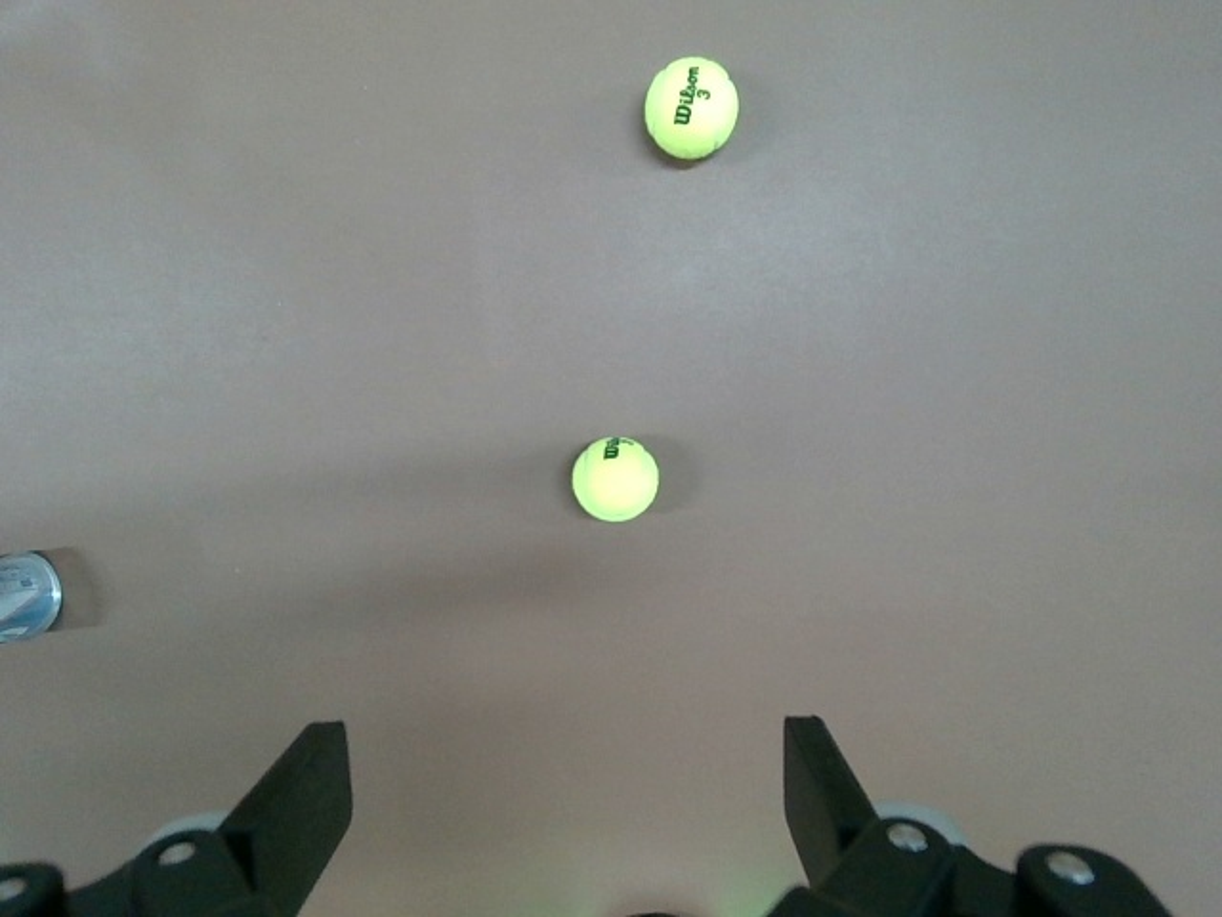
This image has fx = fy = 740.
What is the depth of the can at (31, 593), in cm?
64.3
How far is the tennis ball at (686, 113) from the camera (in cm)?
49.6
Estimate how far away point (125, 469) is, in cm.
64.2
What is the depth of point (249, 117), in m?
0.584
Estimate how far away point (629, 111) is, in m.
0.573
